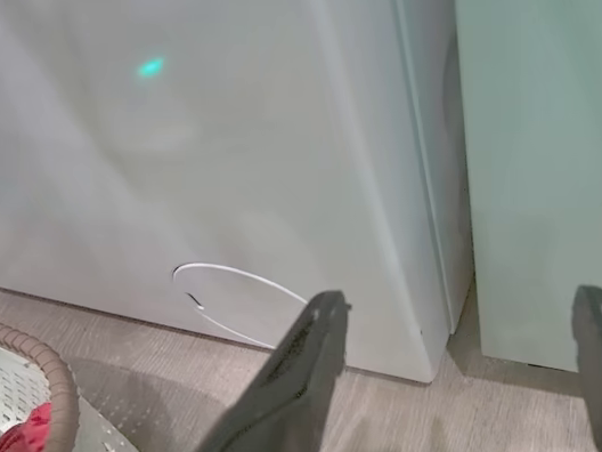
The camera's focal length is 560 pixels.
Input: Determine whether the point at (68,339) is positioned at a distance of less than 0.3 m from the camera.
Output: Nope
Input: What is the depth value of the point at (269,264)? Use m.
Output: Roughly 0.314 m
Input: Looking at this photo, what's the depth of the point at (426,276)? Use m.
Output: Roughly 0.297 m
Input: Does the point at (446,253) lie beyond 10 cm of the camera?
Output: Yep
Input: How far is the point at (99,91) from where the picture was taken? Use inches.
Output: Roughly 9.6 in
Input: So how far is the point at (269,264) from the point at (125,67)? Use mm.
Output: Roughly 128 mm
